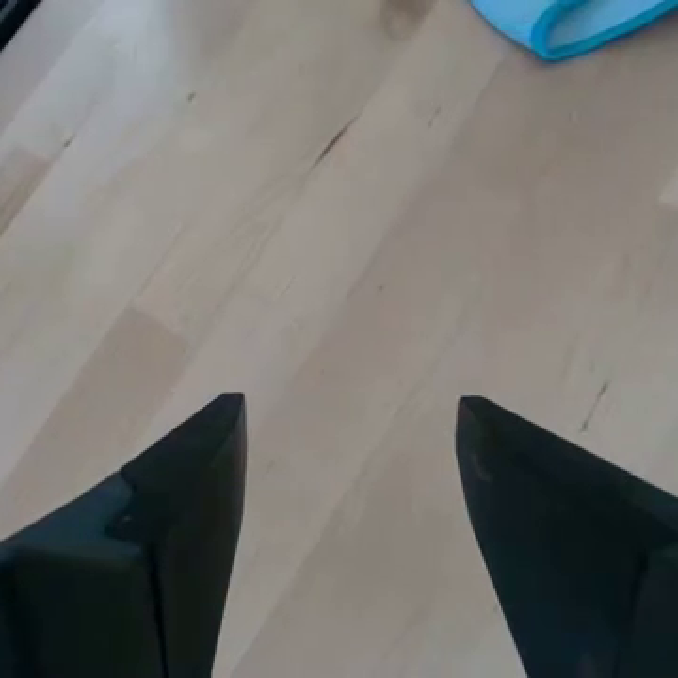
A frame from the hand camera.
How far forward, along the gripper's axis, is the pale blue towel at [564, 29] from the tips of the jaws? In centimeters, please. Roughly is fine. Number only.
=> 23
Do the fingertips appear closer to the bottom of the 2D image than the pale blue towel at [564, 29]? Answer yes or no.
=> yes
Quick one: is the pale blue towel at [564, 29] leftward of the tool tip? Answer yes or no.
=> no
